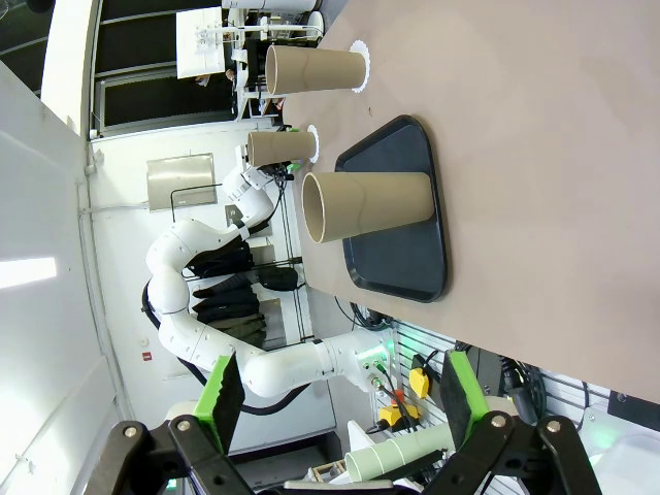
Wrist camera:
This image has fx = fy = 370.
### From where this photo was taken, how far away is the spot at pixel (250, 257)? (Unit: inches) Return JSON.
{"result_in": 159.9}

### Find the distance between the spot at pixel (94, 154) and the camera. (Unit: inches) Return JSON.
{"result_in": 139.7}

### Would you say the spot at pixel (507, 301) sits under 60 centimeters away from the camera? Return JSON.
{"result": true}

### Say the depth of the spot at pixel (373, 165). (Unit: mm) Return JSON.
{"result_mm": 617}

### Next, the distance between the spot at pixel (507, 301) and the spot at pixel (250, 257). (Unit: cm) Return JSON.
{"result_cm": 384.5}

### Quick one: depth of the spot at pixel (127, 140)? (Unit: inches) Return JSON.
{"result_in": 145.0}

